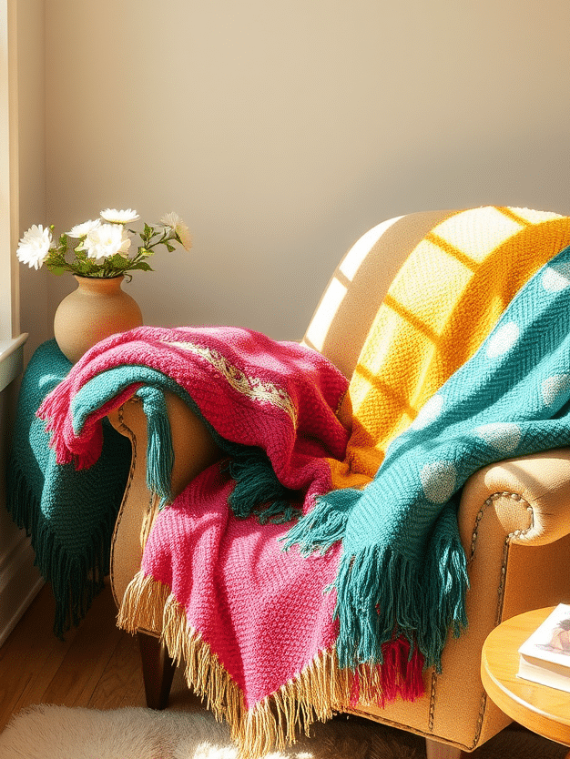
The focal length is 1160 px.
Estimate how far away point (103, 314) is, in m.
2.56
